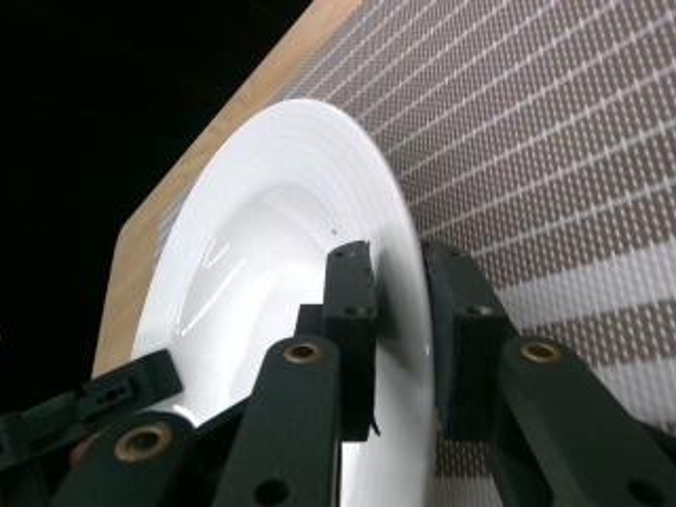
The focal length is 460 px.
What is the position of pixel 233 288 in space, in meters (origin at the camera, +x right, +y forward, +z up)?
(-0.050, 0.222, -0.017)

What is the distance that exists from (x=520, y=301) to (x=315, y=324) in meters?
0.058

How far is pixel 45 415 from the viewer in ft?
0.666

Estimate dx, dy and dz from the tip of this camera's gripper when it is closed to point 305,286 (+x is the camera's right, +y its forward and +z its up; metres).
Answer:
(-0.027, 0.073, -0.007)

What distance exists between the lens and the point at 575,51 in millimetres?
117

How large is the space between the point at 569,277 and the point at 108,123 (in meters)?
1.460

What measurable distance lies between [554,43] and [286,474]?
0.128 m

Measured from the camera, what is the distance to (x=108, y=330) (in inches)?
19.06

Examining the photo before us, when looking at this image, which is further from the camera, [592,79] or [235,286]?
[235,286]

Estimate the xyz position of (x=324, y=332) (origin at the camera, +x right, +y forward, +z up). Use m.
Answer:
(-0.002, 0.078, -0.013)

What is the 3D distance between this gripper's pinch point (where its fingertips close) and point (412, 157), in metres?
0.065

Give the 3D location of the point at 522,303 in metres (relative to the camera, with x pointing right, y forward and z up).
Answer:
(0.047, 0.115, -0.013)

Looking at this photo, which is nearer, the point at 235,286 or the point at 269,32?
the point at 235,286

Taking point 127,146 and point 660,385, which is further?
point 127,146

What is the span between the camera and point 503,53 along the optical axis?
137mm

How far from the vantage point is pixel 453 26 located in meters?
0.158

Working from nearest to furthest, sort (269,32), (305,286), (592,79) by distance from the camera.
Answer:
(592,79)
(305,286)
(269,32)

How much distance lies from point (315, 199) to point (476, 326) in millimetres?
100

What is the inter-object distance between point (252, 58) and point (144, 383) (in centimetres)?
126.8

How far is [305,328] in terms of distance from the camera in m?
0.087

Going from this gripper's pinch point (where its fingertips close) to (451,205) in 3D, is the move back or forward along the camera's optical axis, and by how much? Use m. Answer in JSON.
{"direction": "forward", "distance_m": 0.030}

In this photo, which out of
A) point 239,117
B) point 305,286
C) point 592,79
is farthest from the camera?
point 239,117

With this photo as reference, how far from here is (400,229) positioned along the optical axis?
0.090m

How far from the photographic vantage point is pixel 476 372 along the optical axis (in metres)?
0.075

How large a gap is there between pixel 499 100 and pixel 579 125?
0.096ft

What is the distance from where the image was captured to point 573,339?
10.3 centimetres

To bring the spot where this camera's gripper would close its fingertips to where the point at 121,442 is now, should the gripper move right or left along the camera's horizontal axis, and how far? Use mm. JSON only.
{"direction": "left", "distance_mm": 41}
